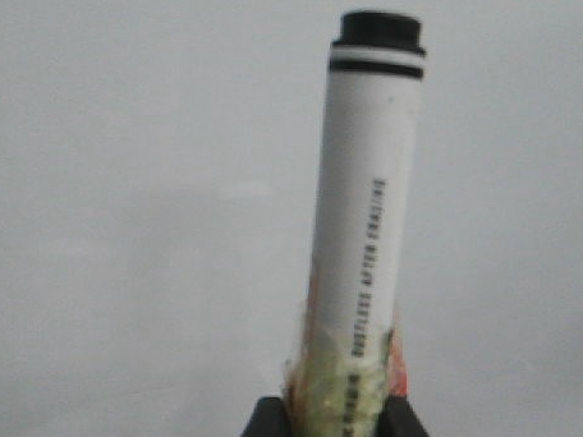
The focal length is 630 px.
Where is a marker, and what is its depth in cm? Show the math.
Position in the image: (338, 383)
Edges: (309, 299), (392, 310)
Apparent size = √((392 - 309)² + (310 - 299)²) = 84 px
True size ≈ 1.3 cm
Distance = focal length · true size / apparent size = 630 · 1.3 / 84 = 9.8 cm
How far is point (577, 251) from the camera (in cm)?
26.3
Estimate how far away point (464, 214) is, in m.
0.229
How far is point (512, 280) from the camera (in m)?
0.250
